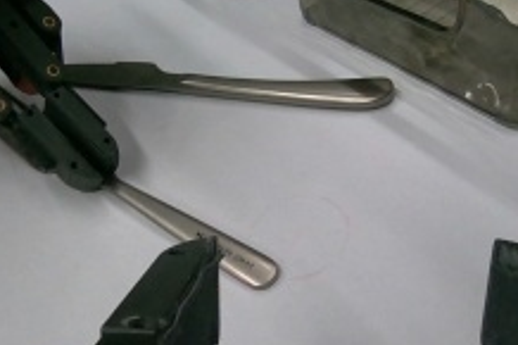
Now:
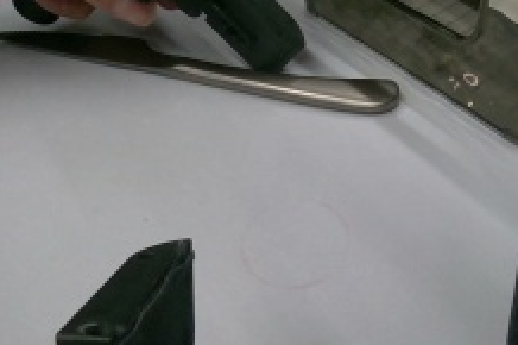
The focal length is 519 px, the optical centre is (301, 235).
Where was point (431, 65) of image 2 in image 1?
[422, 60]
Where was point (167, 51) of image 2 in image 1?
[174, 70]
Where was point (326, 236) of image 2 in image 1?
[328, 228]
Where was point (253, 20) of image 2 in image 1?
moved
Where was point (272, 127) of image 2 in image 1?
[274, 131]
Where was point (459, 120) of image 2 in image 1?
[452, 109]
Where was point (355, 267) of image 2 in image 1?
[356, 255]
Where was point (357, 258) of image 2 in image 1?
[358, 246]
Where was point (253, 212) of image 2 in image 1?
[258, 212]
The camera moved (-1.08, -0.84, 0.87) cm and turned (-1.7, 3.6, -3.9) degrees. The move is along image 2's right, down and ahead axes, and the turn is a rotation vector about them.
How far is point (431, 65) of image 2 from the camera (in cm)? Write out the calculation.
In image 1: (422, 60)
Lens distortion: small
Without the rotation = (422, 60) rotated by (1.7, -3.6, 3.9) degrees = (401, 53)
Shift in x = 401 - 431 = -30 px
Pixels from centre = 401 - 301 = 100 px
Depth = (focal length * move right - pixels from centre * move ahead) / shift = (519 * (-1.08) - 100 * 0.87) / (-30) = (-560.52 - 87) / (-30) = -647.52 / (-30) = 21.6 cm
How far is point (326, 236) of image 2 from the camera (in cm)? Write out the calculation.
In image 1: (328, 228)
Lens distortion: small
Without the rotation = (328, 228) rotated by (1.7, -3.6, 3.9) degrees = (296, 213)
Shift in x = 296 - 326 = -30 px
Pixels from centre = 296 - 301 = -5 px
Depth = (focal length * move right - pixels from centre * move ahead) / shift = (519 * (-1.08) - (-5) * 0.87) / (-30) = (-560.52 - (-4.35)) / (-30) = -556.17 / (-30) = 18.5 cm
